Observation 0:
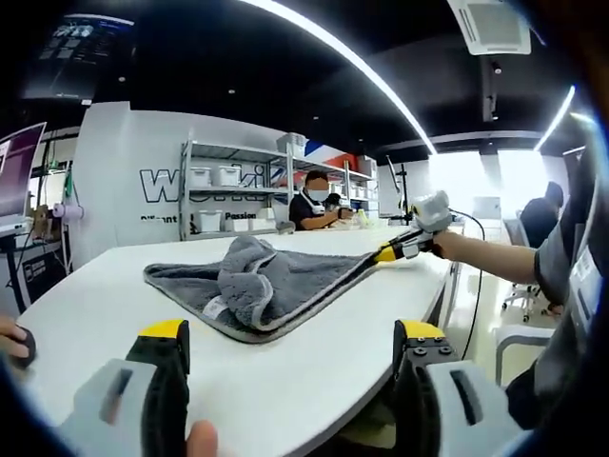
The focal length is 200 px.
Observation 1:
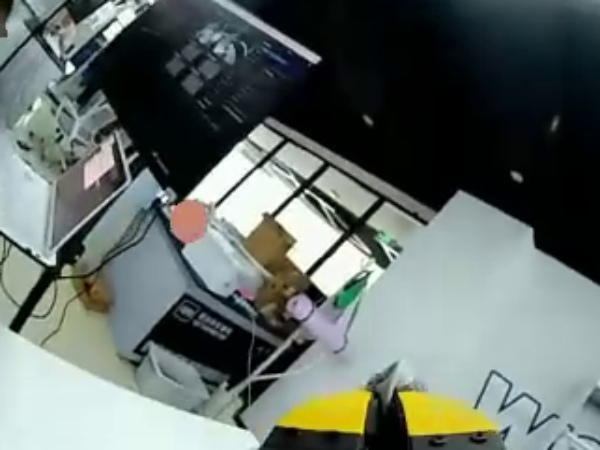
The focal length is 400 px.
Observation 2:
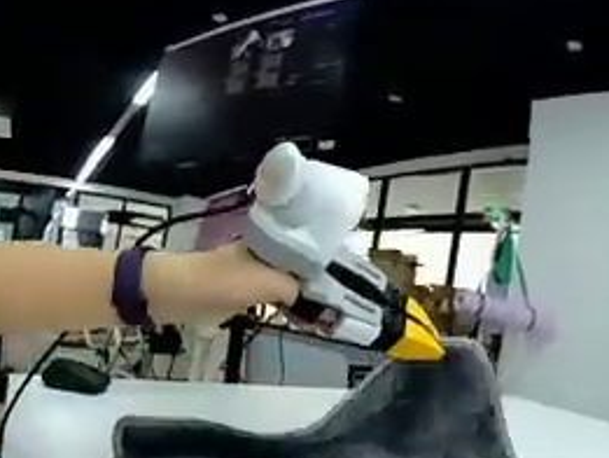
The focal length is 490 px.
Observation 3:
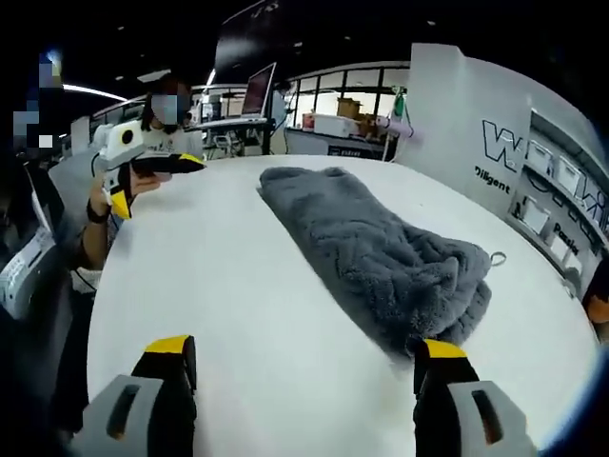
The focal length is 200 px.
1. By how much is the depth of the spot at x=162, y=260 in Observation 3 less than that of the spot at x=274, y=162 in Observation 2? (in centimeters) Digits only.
14
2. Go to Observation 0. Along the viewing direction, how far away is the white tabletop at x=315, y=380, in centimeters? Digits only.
12
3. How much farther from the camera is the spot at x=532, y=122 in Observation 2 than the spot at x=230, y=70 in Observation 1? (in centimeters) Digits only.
254
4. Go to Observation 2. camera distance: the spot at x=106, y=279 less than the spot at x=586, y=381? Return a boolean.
True
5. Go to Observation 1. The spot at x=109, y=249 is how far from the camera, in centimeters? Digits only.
267
